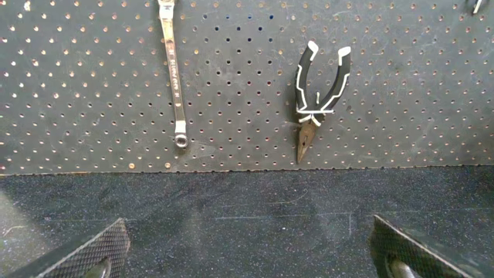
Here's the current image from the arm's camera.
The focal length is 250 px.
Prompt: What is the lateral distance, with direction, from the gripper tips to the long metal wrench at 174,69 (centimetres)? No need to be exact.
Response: left by 10

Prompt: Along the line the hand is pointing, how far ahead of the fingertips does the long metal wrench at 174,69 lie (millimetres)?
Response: 238

